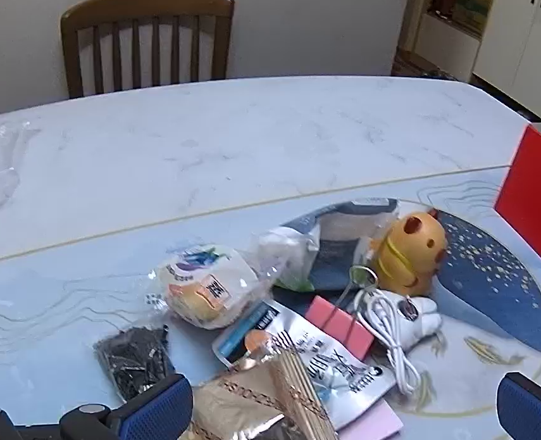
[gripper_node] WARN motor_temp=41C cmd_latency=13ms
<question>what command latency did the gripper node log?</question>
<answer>The gripper node logged a command latency of 13 ms.</answer>
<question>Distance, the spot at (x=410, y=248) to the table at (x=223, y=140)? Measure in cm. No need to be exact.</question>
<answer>roughly 29 centimetres</answer>
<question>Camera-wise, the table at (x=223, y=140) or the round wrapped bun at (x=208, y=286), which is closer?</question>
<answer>the round wrapped bun</answer>
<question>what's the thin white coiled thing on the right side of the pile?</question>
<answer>a bundled white cable</answer>
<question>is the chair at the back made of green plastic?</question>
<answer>no, it's brown and looks wooden</answer>
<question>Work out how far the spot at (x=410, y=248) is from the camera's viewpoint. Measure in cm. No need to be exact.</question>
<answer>roughly 33 centimetres</answer>
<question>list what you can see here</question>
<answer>A table with a yellow-orange animal toy, a white cable, a big metal-handled clip, several wrapped packets, a pink item and a red object at the edge, plus a chair behind.</answer>
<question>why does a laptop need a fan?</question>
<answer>It moves hot air away from the processor and other parts so they don't overheat.</answer>
